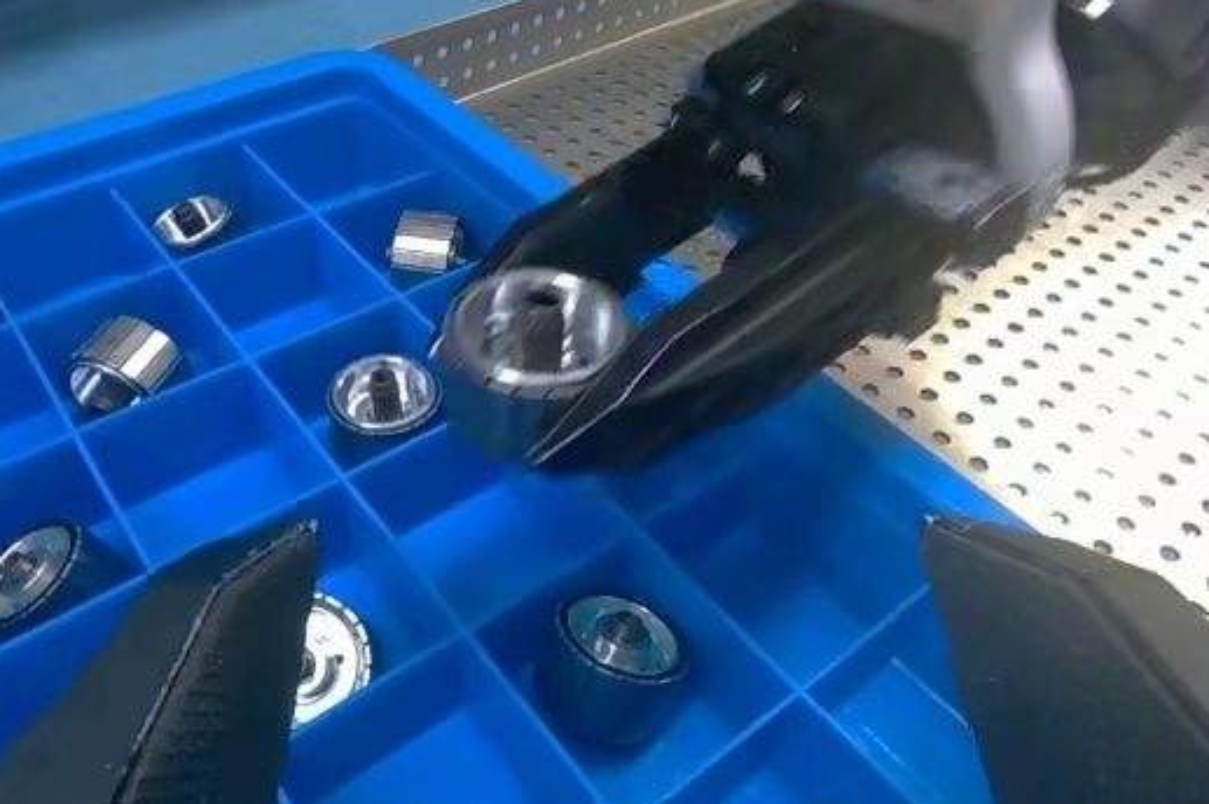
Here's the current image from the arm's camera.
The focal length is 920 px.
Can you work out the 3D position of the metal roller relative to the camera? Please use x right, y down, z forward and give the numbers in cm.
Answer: [-11.7, -3.1, 27.0]
